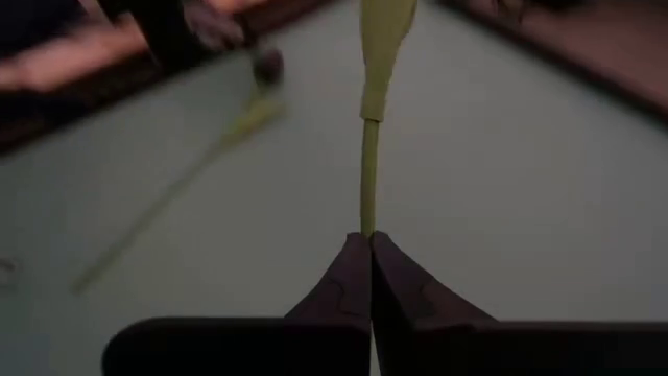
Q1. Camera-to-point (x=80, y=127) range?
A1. Approximately 14.8 inches

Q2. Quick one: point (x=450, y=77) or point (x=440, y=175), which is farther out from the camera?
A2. Point (x=450, y=77)

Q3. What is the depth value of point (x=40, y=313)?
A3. Approximately 10.7 inches

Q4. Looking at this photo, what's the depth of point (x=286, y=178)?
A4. Approximately 13.4 inches

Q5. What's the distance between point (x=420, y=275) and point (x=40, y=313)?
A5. Approximately 13.2 inches

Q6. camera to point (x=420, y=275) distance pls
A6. Approximately 3.0 inches

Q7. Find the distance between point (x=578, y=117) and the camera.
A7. Approximately 15.0 inches

